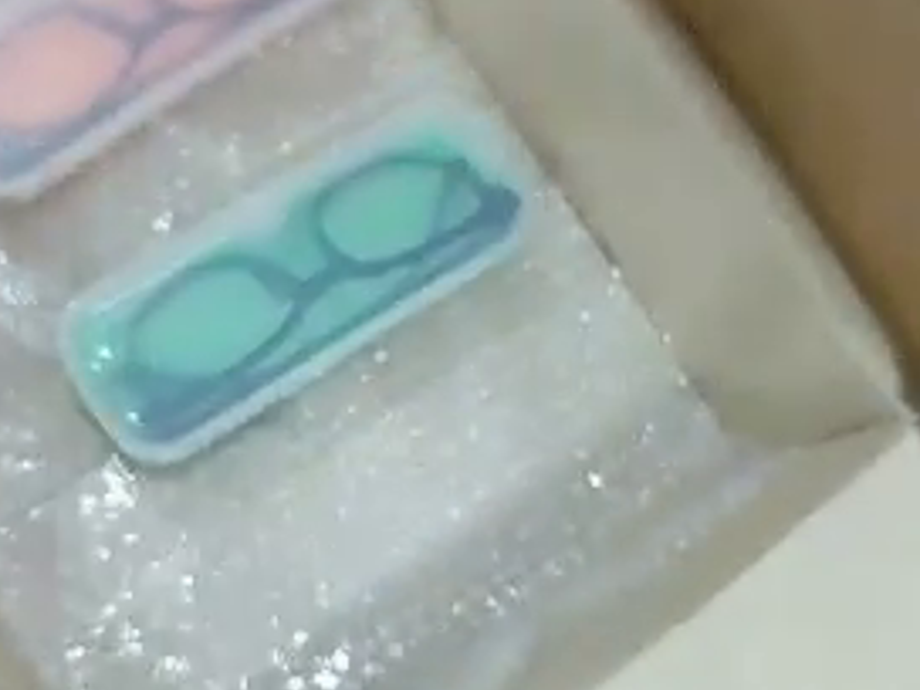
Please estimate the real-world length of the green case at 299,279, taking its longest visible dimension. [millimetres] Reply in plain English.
close to 159 mm
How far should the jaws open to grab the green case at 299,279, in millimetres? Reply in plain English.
Looks like 64 mm.
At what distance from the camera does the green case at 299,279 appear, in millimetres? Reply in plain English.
The camera is 390 mm from the green case at 299,279.
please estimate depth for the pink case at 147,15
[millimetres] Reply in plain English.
414 mm or so.
